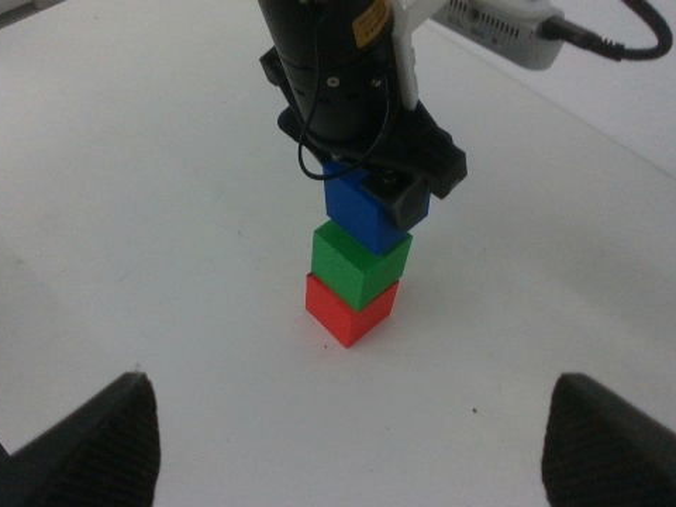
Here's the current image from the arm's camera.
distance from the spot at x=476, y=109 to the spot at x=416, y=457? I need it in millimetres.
376 mm.
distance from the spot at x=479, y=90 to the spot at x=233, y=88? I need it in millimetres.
263 mm.
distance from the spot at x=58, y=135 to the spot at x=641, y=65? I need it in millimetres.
553 mm.
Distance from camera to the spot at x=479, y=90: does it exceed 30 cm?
Yes.
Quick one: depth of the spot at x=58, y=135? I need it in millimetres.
606 mm.
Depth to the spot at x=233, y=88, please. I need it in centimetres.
65.9 cm.
